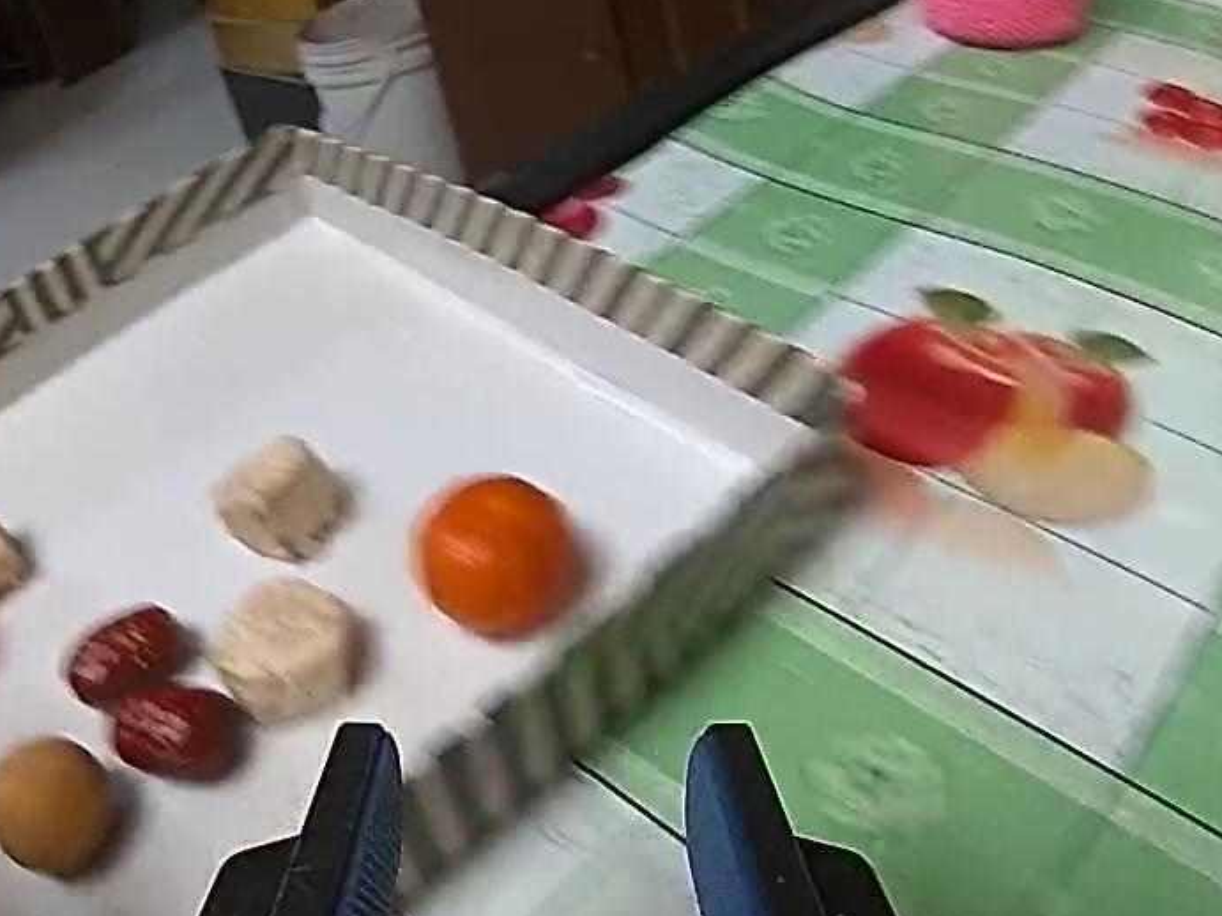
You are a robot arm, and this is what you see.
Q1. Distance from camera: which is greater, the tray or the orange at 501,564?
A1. The tray

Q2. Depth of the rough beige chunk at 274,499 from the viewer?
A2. 24.5cm

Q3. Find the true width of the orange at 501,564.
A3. 3.2cm

